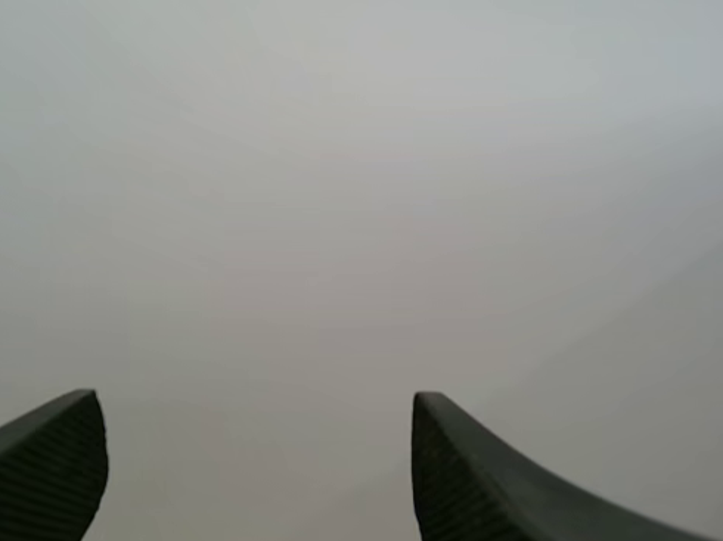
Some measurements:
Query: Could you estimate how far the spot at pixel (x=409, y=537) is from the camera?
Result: ~38.0 centimeters
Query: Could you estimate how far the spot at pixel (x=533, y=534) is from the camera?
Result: ~6.6 centimeters
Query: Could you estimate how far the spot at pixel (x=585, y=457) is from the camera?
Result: ~39.2 centimeters
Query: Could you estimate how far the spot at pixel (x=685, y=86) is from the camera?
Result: ~37.5 centimeters
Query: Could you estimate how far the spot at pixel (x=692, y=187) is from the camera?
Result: ~38.1 centimeters
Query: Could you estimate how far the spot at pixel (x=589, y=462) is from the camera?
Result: ~39.3 centimeters
